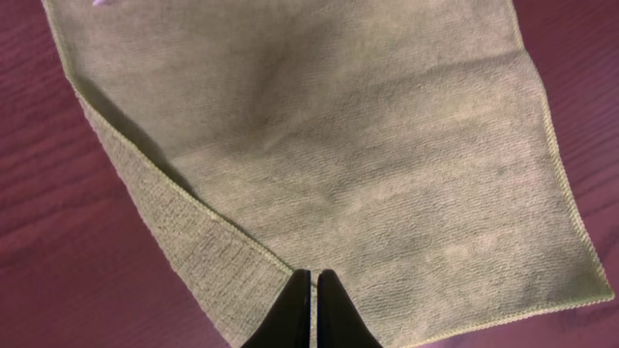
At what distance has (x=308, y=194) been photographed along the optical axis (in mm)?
209

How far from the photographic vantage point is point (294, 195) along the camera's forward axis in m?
0.209

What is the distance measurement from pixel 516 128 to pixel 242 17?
20.0cm

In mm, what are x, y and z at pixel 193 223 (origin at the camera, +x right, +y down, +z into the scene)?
(-79, 33, 208)

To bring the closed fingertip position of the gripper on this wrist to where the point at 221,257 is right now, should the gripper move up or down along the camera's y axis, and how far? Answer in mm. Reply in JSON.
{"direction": "down", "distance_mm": 22}

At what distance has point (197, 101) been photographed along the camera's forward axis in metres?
0.209

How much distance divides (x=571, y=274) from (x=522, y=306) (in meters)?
0.040

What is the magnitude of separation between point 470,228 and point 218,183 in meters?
0.172

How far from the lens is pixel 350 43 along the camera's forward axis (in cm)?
21.0

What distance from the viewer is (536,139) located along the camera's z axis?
211 millimetres

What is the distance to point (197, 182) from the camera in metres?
0.209

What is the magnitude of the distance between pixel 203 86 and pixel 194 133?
32 millimetres

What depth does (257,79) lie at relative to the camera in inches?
8.26

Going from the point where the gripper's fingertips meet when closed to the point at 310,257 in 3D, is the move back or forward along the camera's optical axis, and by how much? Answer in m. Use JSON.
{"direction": "forward", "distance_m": 0.114}

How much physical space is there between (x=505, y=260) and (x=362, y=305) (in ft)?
0.332

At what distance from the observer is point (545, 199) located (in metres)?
0.210

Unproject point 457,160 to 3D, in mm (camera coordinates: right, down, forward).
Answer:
(98, -9, 210)

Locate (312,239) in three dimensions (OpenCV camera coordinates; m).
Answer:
(0.000, 0.043, 0.209)

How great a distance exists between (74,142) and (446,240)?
25.7cm

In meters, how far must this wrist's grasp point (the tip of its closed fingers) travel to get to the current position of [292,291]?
0.019

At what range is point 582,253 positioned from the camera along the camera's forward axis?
211 millimetres

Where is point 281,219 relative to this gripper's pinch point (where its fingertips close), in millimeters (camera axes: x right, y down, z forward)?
(-19, -4, 114)
